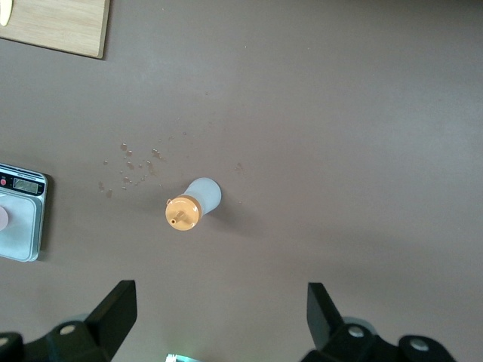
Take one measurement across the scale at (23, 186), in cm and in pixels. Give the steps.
Actual size: about 20.0 cm
Edge pixels: (23, 169), (23, 261)
Size in pixels = 261 - 169 = 92 px
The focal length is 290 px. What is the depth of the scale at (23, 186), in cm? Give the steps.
Depth = focal length * actual size / size in pixels = 290 * 20.0 / 92 = 63.0 cm
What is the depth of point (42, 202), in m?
0.621
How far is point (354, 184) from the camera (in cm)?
57.9
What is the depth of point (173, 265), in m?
0.640
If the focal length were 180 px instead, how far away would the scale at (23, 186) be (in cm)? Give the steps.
Depth = focal length * actual size / size in pixels = 180 * 20.0 / 92 = 39.1 cm
